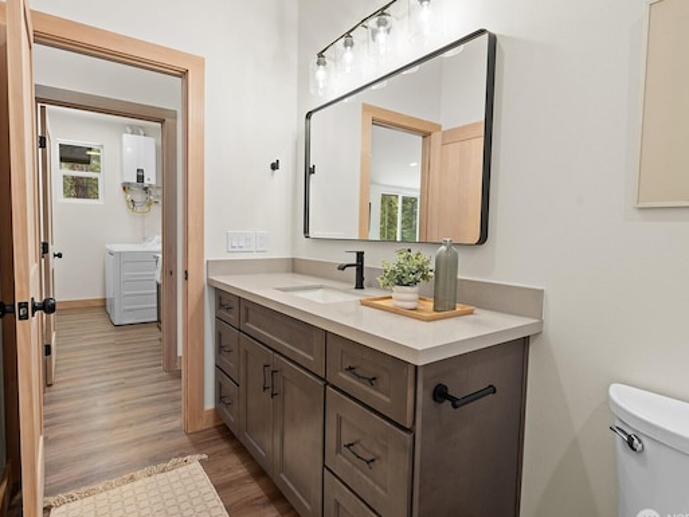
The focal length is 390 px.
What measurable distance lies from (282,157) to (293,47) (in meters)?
0.70

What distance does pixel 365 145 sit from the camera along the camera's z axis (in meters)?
2.01

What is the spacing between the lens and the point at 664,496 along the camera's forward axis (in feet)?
2.93

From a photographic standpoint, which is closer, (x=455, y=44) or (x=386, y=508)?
(x=386, y=508)

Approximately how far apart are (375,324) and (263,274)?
1.36m

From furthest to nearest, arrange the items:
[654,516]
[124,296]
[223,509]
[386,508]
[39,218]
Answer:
[124,296]
[39,218]
[223,509]
[386,508]
[654,516]

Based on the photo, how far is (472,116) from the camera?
4.86ft

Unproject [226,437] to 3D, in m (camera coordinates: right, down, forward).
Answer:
(-0.67, 1.00, 2.20)

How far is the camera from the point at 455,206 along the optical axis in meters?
1.56

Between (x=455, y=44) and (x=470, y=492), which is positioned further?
(x=455, y=44)

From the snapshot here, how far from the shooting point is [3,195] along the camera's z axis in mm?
1556

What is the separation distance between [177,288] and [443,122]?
2.39m

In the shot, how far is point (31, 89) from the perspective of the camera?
4.87ft

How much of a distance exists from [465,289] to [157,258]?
4.00m

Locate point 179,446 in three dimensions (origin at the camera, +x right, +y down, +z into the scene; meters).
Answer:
(-0.89, 1.01, 2.08)

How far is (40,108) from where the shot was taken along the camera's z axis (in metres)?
2.69

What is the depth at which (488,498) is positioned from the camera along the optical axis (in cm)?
125

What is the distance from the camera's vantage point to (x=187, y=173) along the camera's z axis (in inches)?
84.6

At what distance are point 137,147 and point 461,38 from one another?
4.76 m

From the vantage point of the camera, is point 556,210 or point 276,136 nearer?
point 556,210

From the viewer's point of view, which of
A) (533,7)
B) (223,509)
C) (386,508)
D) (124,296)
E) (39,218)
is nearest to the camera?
(386,508)

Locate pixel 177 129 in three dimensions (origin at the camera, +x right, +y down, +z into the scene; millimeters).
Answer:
(-1358, -1050, 3127)

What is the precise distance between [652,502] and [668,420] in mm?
187
